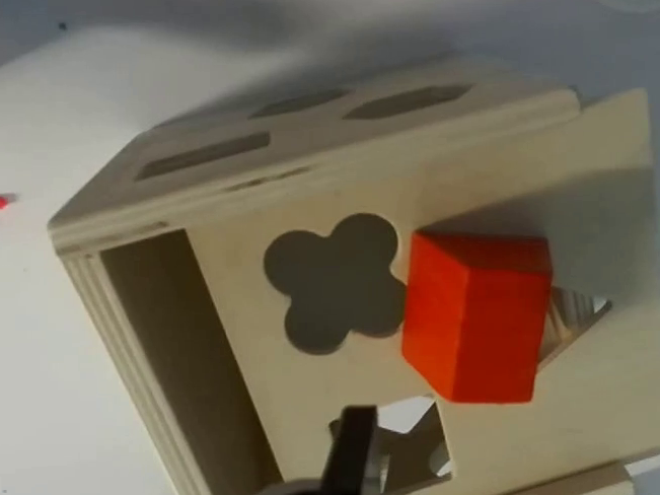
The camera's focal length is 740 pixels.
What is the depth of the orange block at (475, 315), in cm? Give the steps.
Actual size ≈ 4.6 cm
Edges: (467, 402), (483, 237)
Size in pixels = √((483 - 467)² + (402 - 237)²) = 166 px
Distance from the camera = focal length × actual size / size in pixels = 740 × 4.6 / 166 = 20.5 cm
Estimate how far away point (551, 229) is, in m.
0.218
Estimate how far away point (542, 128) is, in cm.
19.4
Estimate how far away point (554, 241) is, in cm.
22.0
